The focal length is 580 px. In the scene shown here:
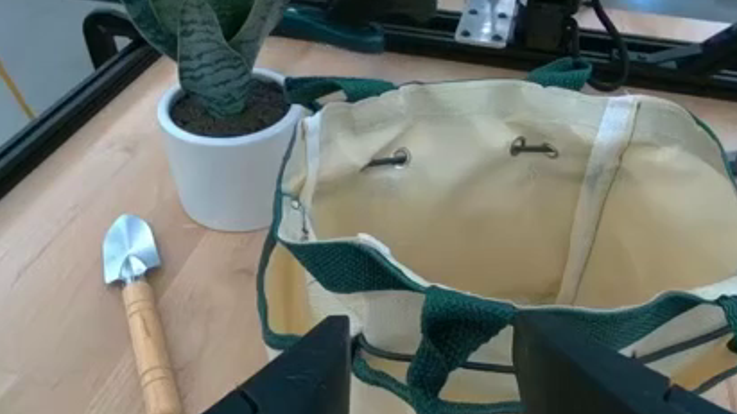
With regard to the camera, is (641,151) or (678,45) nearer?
(641,151)

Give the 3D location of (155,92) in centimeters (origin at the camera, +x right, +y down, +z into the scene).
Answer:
(-19.3, -10.3, 52.9)

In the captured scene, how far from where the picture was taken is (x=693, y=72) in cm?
52.9

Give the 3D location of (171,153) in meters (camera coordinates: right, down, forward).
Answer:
(-0.125, -0.034, 0.369)

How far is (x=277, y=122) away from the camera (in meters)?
0.369

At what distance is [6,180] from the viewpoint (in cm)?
42.5

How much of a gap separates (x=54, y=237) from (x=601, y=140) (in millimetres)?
345

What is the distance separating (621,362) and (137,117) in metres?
0.489

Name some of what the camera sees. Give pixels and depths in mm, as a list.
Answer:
- gardening bag [515,262]: 279 mm

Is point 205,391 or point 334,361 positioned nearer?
point 334,361

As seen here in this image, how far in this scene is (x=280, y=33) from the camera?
606mm

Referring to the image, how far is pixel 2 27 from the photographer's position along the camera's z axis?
2.506m

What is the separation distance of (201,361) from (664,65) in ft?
1.549

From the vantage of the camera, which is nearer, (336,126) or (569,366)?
(569,366)

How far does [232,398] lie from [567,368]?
1.82 inches

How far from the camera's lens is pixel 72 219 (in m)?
0.403

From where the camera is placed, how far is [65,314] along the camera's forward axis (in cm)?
34.1

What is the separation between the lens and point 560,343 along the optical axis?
8.8 cm
